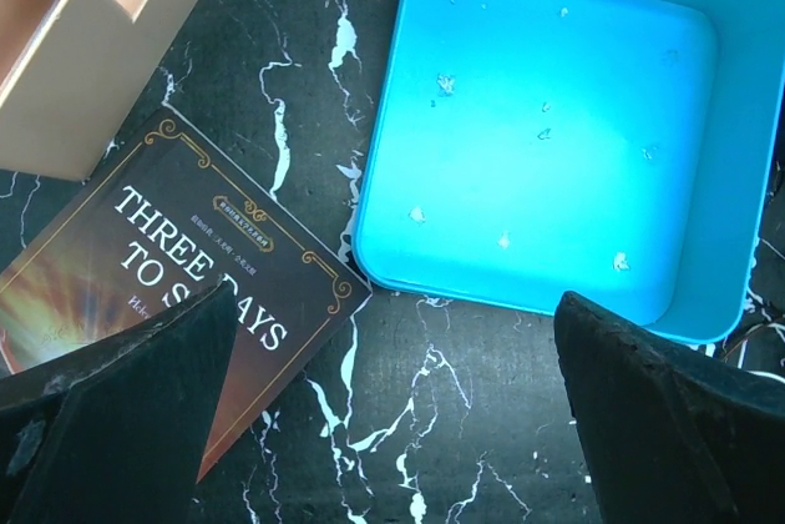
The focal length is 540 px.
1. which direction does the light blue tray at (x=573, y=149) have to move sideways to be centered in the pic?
left
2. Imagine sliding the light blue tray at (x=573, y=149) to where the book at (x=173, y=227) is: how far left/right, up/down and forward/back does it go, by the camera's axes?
left 21.1 centimetres, then down 4.3 centimetres, then back 2.5 centimetres
